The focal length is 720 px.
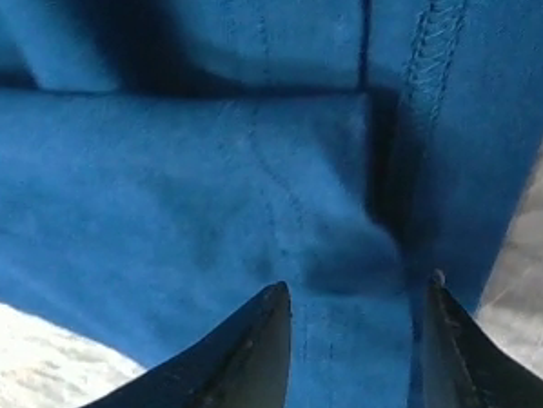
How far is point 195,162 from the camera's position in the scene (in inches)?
5.45

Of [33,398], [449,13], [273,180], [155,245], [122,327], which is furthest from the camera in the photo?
[33,398]

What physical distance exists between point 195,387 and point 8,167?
0.093m

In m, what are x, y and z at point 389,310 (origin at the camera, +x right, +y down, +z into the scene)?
(0.026, 0.024, 0.156)

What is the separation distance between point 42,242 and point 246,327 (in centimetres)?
9.1

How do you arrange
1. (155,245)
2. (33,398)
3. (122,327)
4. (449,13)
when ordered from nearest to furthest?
(449,13) → (155,245) → (122,327) → (33,398)

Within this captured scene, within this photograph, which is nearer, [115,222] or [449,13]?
[449,13]

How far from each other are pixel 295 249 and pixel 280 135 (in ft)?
0.102

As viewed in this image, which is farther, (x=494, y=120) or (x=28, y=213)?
(x=28, y=213)

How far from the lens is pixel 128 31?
0.131m

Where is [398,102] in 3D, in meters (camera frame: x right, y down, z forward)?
(0.022, -0.018, 0.124)

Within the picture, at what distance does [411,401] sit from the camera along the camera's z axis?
6.82 inches

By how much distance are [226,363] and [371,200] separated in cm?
4.4

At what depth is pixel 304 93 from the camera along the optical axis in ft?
0.431

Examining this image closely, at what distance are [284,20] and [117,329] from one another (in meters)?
0.111

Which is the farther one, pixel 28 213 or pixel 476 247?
pixel 28 213

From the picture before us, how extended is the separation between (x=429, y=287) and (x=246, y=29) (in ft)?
0.202

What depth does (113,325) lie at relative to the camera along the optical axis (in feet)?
0.664

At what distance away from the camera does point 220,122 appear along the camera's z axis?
0.432ft

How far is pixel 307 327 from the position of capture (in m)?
0.169

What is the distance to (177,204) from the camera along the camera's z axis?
153 millimetres

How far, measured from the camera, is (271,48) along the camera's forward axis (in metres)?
0.128

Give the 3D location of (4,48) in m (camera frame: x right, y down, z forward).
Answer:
(-0.055, -0.032, 0.157)
